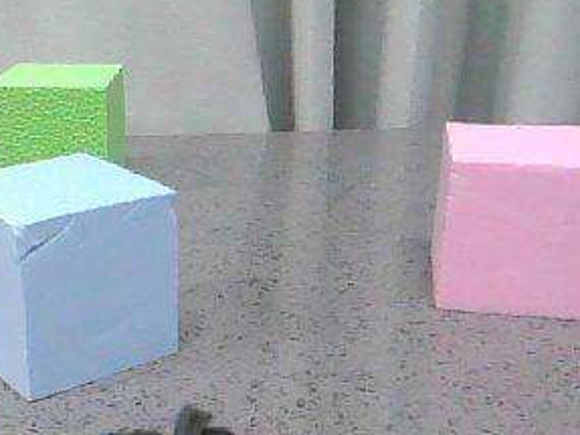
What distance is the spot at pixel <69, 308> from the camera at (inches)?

12.2in

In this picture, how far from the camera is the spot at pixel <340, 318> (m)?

0.380m

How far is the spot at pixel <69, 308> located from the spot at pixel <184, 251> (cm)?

13.4cm

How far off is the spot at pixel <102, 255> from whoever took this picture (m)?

0.314m

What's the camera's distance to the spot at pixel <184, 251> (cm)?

44.1cm

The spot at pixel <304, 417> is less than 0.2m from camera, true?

No

